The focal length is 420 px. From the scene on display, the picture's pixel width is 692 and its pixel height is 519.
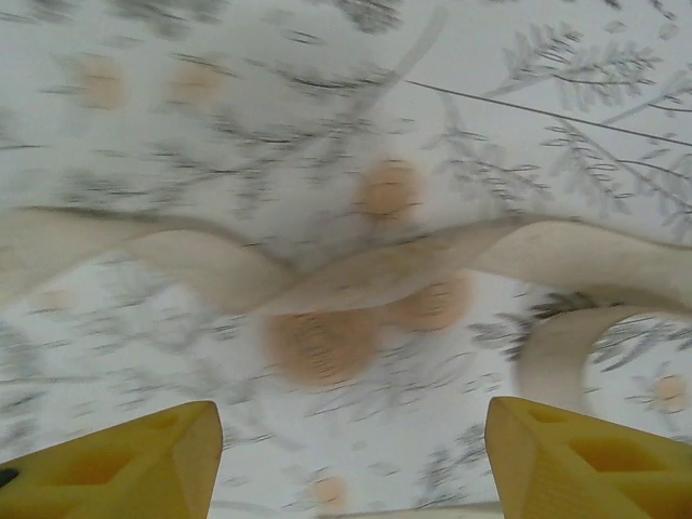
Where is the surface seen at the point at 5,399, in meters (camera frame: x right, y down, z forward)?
(-0.122, 0.050, 0.148)

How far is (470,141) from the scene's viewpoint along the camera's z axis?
5.28 inches

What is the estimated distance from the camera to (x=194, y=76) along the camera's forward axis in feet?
0.410

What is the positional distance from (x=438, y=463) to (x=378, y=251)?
0.090 m

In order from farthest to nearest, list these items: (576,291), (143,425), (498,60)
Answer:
(576,291)
(498,60)
(143,425)

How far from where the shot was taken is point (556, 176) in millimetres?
138

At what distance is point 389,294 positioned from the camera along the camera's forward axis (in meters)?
0.146

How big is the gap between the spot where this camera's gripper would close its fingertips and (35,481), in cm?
5.7

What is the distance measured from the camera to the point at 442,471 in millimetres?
166

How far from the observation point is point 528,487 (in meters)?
0.075

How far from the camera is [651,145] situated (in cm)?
13.7

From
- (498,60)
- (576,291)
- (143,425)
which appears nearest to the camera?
(143,425)

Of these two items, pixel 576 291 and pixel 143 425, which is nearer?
pixel 143 425

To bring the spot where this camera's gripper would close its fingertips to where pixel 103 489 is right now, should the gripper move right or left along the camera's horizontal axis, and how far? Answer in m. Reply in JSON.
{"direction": "left", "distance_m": 0.036}

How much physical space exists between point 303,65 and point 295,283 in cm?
6.9

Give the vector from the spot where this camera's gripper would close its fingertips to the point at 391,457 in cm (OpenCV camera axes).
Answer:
(1.5, 4.2, 7.0)

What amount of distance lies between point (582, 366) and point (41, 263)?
0.634ft

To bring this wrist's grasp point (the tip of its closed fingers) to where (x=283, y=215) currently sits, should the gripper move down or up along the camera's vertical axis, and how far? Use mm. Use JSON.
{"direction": "up", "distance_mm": 50}

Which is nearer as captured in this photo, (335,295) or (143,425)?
(143,425)

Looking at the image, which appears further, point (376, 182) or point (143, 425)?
point (376, 182)

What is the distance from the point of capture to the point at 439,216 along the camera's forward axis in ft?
0.459

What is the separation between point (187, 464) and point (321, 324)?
7.6cm

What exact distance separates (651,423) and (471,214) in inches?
4.54

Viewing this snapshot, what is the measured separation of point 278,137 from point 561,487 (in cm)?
11.3

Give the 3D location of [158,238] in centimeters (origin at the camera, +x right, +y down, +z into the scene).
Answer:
(-6.2, -0.7, 13.7)

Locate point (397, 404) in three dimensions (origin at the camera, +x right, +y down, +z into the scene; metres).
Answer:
(0.018, 0.054, 0.157)

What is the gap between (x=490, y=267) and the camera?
145 millimetres
